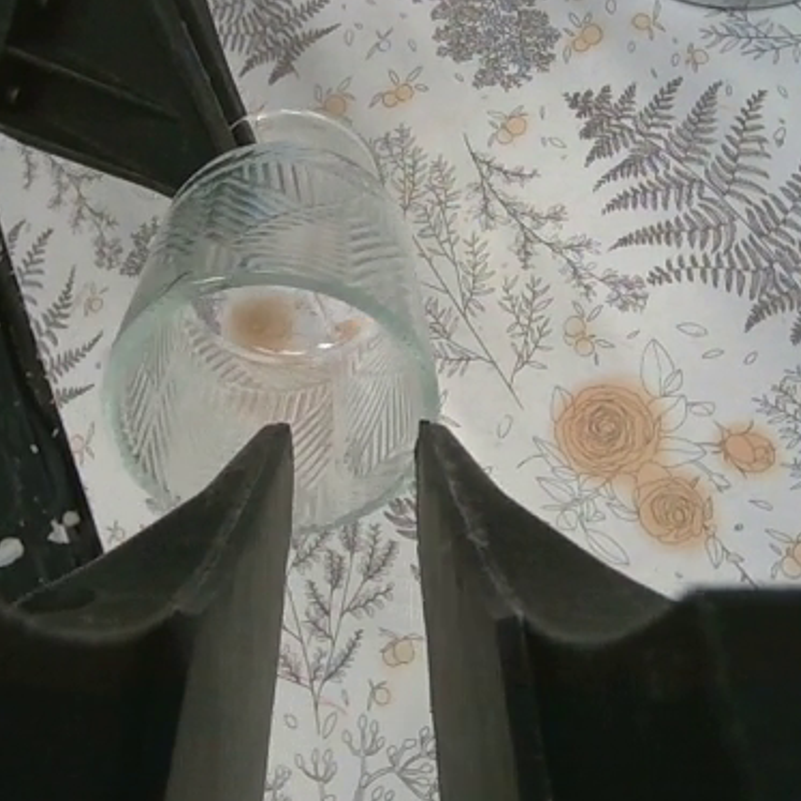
tool tip to the floral cloth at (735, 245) along axis - 186 mm
the floral cloth left-right offset from the gripper axis - 164 mm right
